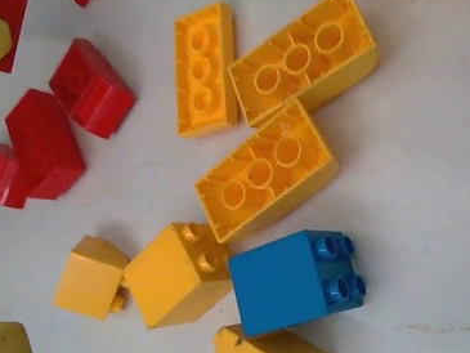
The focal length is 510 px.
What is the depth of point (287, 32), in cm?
21.5
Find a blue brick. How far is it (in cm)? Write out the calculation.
Pixel: (296, 277)
Opposite edges: (236, 296), (352, 263)
Size in the image = √((352 - 236)² + (296 - 263)²) = 121 px
Physical size ≈ 4.8 cm
Distance = focal length × physical size / size in the image = 510 × 4.8 / 121 = 20.2 cm
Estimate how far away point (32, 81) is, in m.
0.356
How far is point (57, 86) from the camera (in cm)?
30.2
